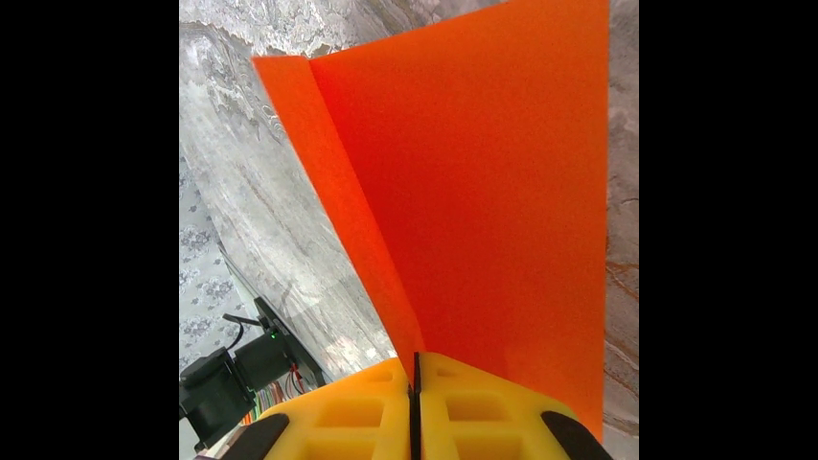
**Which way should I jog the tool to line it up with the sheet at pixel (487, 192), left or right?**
Right

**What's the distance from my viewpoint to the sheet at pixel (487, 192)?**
About 4.1 inches

